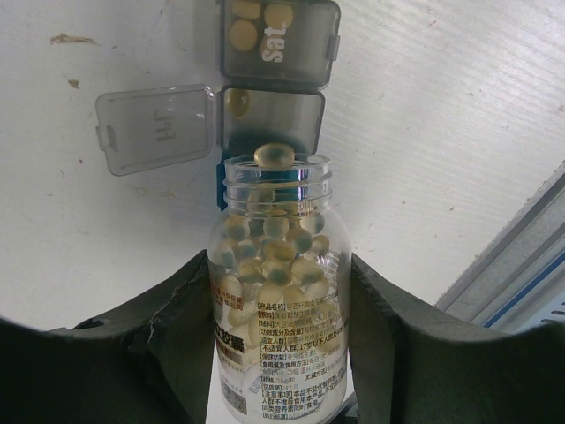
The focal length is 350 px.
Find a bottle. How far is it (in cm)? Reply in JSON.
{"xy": [279, 251], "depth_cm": 10.3}
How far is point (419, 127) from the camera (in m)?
0.159
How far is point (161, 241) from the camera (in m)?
0.188
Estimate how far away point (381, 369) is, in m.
0.083
